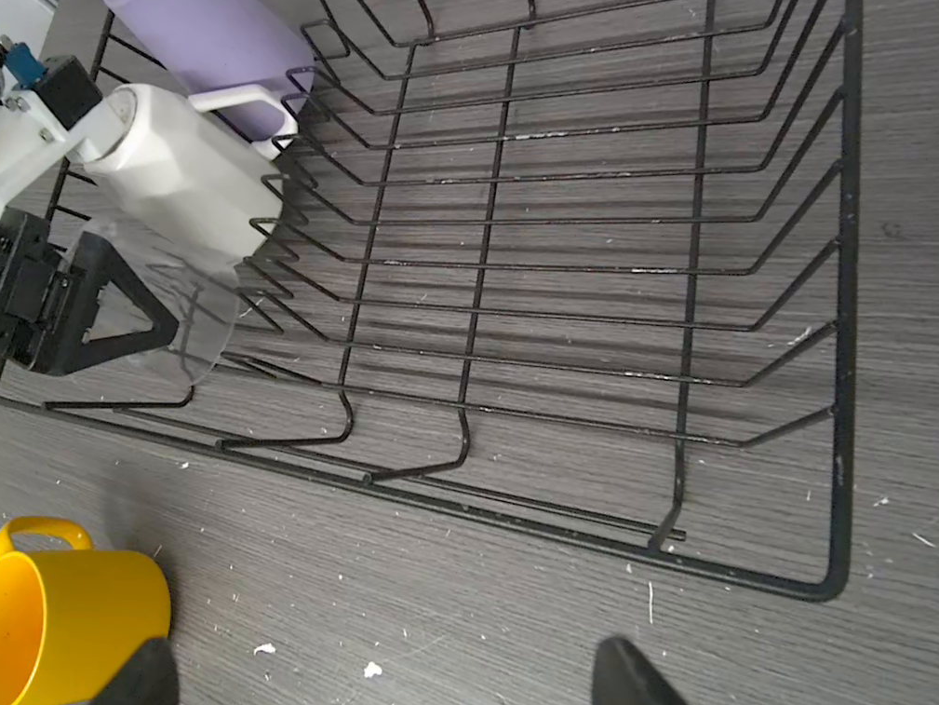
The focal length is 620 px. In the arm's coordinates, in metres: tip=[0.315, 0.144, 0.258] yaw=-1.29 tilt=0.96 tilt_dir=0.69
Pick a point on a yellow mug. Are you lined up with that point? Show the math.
Yellow mug: pixel (64, 612)
Spot straight below the gripper: (653, 615)
Error right in the image: about -0.289 m
Error up in the image: about -0.004 m
Image right, in the arm's axes = (cos(yaw), sin(yaw)) = (cos(-1.29), sin(-1.29)) = (0.277, -0.961)
Image up, in the arm's axes = (-sin(yaw), cos(yaw)) = (0.961, 0.277)
Move = error right * image right + error up * image up = -0.289 * (0.277, -0.961) + (-0.004) * (0.961, 0.277) = (-0.084, 0.277) m
New position = tip + move = (0.315, 0.144) + (-0.084, 0.277) = (0.231, 0.421) m
Length of the move = sqrt((-0.084)^2 + 0.277^2) = 0.289 m
Lined up (within 0.02 m)? 0.289 >= 0.02, so no
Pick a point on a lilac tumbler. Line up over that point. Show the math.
Lilac tumbler: pixel (219, 41)
Spot straight below the gripper: (653, 615)
Error right in the image: about -0.193 m
Error up in the image: about 0.299 m
Image right, in the arm's axes = (cos(yaw), sin(yaw)) = (cos(-1.29), sin(-1.29)) = (0.277, -0.961)
Image up, in the arm's axes = (-sin(yaw), cos(yaw)) = (0.961, 0.277)
Move = error right * image right + error up * image up = -0.193 * (0.277, -0.961) + 0.299 * (0.961, 0.277) = (0.234, 0.268) m
New position = tip + move = (0.315, 0.144) + (0.234, 0.268) = (0.549, 0.412) m
Length of the move = sqrt(0.234^2 + 0.268^2) = 0.356 m
Lined up before moving (within 0.02 m)? 0.356 >= 0.02, so no
